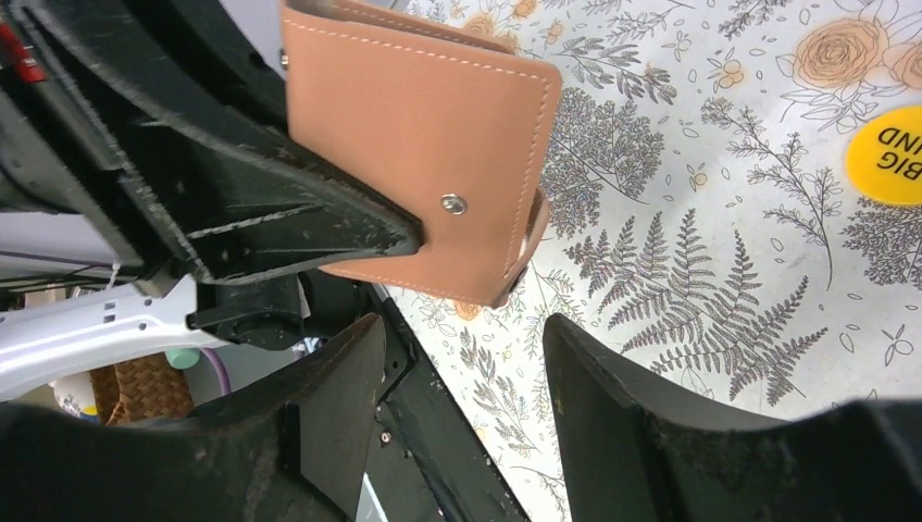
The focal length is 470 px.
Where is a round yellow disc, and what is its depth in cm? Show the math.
Position in the image: (885, 147)
Opposite edges: (883, 115), (883, 202)
Size in the image = 202 - 115 = 87 px
Actual size: about 4.5 cm
Distance = focal length * actual size / size in the image = 470 * 4.5 / 87 = 24.3 cm
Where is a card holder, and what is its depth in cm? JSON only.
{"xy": [421, 106], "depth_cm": 13.2}
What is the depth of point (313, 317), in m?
0.414
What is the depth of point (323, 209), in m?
0.161
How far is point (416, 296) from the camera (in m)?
0.427
